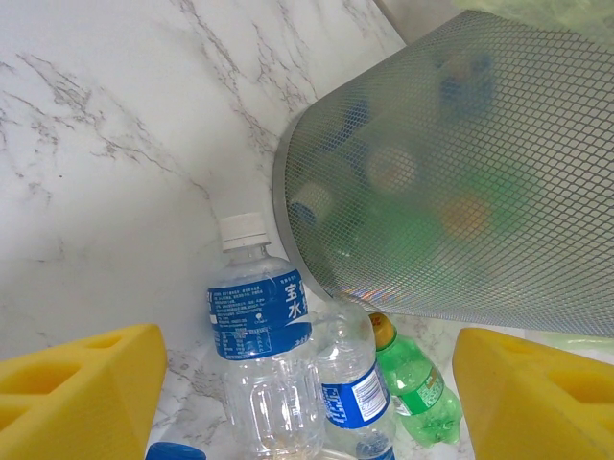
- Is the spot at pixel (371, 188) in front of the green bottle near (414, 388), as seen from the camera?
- yes
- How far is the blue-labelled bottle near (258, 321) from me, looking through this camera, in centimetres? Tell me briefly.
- From where the picture was taken, the blue-labelled bottle near (258, 321) is about 22.3 centimeters away.
